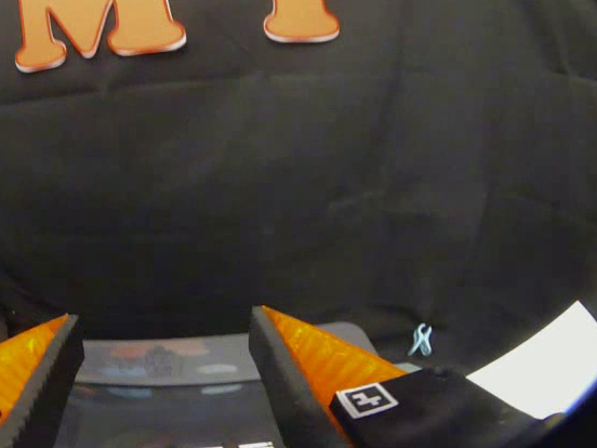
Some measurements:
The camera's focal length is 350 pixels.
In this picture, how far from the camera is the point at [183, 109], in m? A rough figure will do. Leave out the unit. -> 0.63
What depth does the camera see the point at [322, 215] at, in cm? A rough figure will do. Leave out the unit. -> 84
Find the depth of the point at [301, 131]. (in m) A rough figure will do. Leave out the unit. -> 0.72
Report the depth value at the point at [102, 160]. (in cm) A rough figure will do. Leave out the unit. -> 64
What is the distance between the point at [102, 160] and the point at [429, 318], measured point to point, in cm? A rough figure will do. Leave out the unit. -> 118
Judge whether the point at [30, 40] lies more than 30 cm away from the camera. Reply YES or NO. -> YES.
